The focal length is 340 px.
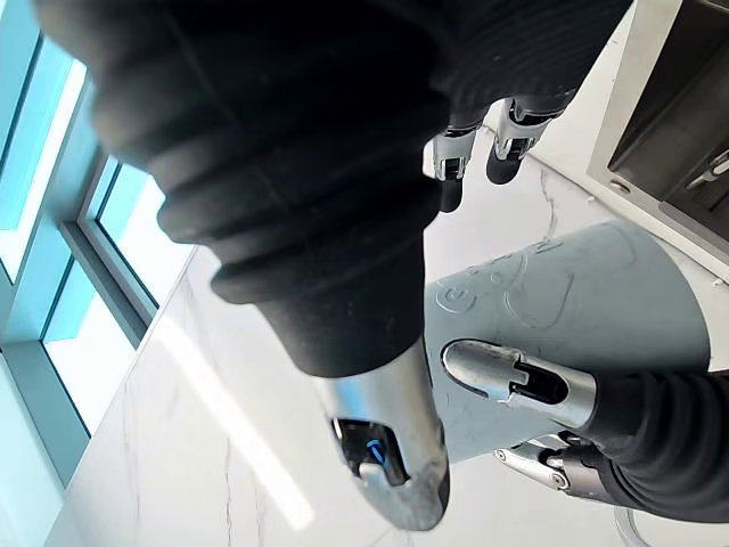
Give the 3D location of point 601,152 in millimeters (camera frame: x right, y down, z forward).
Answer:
(308, -169, 428)

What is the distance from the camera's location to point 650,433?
101 mm

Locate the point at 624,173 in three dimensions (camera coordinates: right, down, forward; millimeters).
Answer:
(350, -148, 445)

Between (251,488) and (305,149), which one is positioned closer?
(305,149)

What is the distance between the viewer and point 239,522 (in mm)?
646

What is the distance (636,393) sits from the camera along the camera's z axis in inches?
4.20

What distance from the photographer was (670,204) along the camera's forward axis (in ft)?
1.354

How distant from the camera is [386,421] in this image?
6.8 centimetres

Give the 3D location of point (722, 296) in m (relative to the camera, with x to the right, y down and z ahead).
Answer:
(0.455, 0.012, 0.418)

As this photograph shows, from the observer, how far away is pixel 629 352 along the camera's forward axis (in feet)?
0.405

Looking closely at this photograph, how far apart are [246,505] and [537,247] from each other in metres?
0.711

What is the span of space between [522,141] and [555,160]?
440 millimetres

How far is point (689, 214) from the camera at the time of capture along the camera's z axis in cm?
40.4

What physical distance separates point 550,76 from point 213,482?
81.7cm

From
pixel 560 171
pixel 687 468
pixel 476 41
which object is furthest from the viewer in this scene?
pixel 560 171

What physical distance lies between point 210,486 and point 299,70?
2.699ft

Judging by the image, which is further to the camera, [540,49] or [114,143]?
[540,49]

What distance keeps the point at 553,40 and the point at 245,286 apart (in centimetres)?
7.2

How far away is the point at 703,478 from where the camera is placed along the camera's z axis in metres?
0.101

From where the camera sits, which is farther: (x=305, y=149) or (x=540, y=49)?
(x=540, y=49)

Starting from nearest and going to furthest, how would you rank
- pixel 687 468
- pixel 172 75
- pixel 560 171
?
1. pixel 172 75
2. pixel 687 468
3. pixel 560 171

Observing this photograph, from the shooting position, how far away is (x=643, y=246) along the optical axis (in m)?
0.133
